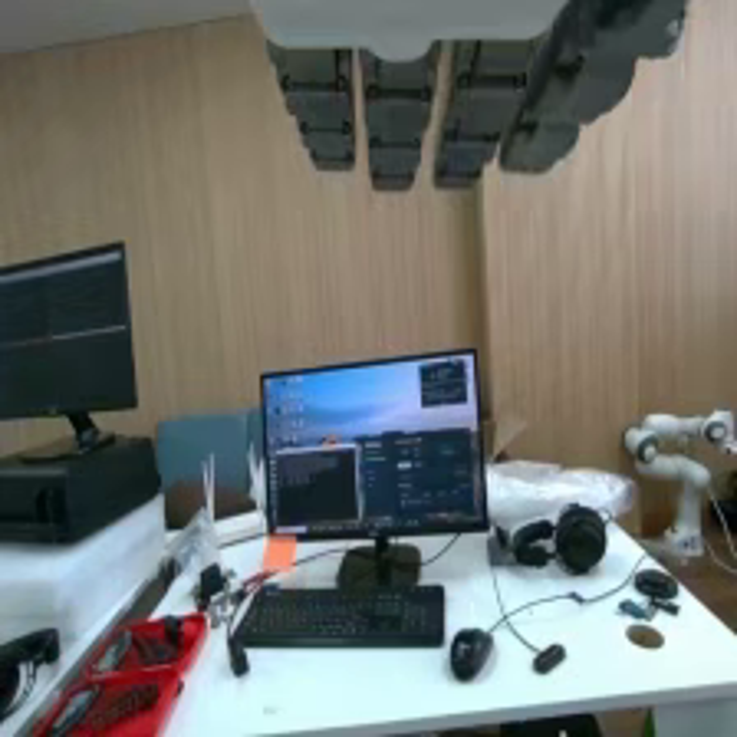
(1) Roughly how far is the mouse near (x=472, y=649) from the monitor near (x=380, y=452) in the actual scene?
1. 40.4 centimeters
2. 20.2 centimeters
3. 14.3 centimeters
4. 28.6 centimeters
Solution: 1
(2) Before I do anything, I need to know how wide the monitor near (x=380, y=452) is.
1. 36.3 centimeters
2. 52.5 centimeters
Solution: 2
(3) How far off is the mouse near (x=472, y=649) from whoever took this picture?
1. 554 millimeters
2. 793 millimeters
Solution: 2
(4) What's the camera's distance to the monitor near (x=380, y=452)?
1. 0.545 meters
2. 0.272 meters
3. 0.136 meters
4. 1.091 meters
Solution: 4
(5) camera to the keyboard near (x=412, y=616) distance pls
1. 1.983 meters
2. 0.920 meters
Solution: 2
